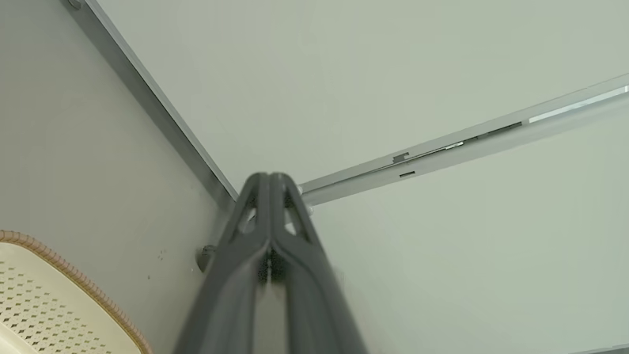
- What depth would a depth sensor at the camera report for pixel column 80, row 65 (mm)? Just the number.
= 679
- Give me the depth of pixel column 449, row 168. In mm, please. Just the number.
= 913
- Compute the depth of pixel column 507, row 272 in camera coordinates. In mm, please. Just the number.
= 1132
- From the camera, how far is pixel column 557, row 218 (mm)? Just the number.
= 1004
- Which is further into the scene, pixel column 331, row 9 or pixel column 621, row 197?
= pixel column 621, row 197
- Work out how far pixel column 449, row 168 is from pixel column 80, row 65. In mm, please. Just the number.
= 803
